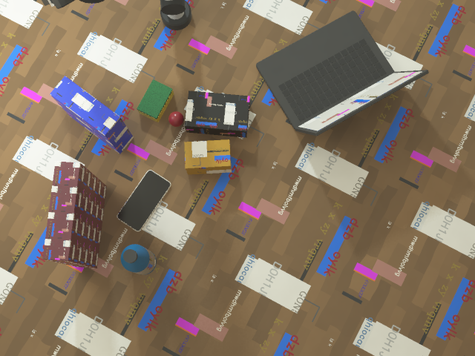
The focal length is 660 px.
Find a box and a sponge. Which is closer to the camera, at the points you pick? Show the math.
Box: at (74, 216), depth ≈ 139.6 cm
Sponge: at (155, 101), depth ≈ 168.1 cm
Compare the depths: 139.6 < 168.1
Closer to the camera: box
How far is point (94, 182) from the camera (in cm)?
155.1
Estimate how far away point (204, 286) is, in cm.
162.8
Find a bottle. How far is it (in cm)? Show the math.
Pixel: (138, 259)
Edge pixels: (132, 271), (144, 247)
Span in pixels = √((144 - 132)² + (271 - 247)²) = 27 px
Actual span ≈ 6.0 cm
Distance = focal length · actual span / span in pixels = 660 · 6.0 / 27 = 146.7 cm
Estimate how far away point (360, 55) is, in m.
1.728
